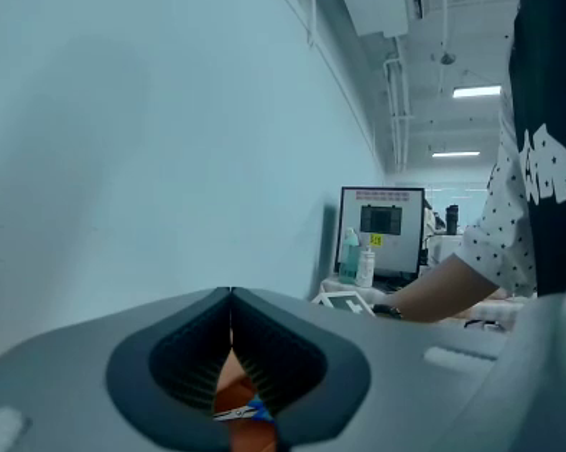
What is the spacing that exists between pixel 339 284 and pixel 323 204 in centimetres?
45.4

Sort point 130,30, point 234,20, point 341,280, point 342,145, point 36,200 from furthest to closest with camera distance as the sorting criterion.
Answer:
point 342,145 → point 341,280 → point 234,20 → point 130,30 → point 36,200

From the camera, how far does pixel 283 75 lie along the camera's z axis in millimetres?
791

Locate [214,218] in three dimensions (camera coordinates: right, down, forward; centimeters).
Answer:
(-17.3, -1.5, 54.0)

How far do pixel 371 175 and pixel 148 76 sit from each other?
11.041 feet

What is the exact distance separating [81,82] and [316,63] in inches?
52.78

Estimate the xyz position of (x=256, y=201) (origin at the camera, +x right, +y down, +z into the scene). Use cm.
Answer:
(-8.4, -7.7, 69.5)

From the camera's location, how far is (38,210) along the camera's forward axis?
0.640 ft

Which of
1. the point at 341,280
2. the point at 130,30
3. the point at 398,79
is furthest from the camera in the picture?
the point at 398,79

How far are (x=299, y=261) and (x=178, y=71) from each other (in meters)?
0.902

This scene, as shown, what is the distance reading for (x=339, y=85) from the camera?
1.606m

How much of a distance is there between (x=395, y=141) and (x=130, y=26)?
4.759 m

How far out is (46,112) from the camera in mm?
174

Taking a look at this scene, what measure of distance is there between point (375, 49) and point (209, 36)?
322.9 cm

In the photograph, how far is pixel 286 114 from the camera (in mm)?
827

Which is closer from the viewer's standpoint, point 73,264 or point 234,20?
point 73,264

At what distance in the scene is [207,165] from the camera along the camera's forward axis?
0.495 m

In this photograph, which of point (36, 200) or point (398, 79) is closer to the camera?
point (36, 200)

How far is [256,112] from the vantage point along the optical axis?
0.649 metres

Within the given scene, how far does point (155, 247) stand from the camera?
0.397 m

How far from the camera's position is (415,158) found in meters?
5.326

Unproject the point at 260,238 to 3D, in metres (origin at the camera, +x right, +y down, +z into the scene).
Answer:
(-0.073, 0.044, 0.737)

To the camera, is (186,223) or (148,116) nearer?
(148,116)
